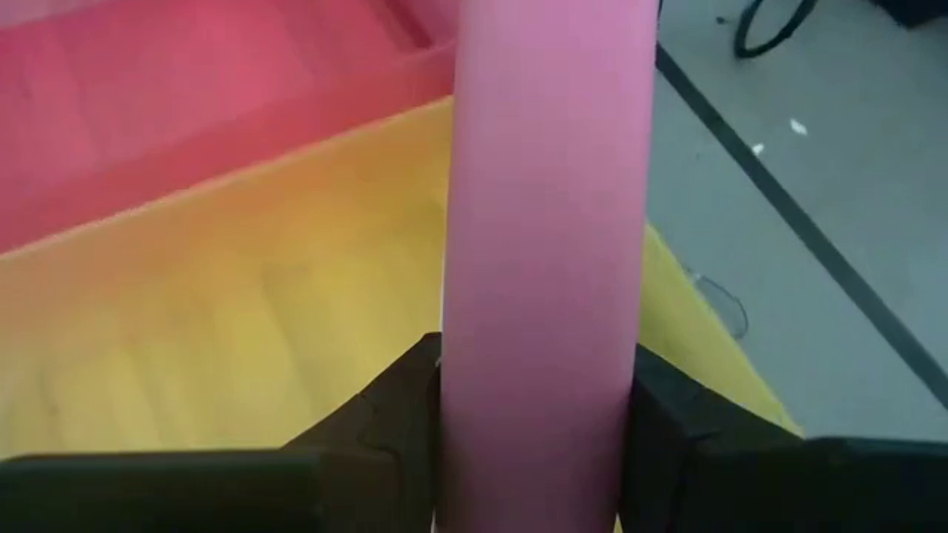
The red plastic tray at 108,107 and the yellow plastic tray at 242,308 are 0.140 m apart.
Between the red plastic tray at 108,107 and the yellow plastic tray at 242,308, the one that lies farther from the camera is the red plastic tray.
